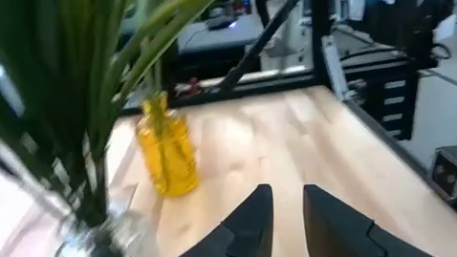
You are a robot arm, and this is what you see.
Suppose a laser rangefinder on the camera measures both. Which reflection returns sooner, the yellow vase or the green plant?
the green plant
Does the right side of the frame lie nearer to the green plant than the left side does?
no
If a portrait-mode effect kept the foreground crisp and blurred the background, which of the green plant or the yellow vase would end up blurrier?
the yellow vase
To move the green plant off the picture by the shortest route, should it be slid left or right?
left
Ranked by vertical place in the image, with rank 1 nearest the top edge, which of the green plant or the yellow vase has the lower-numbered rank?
the green plant
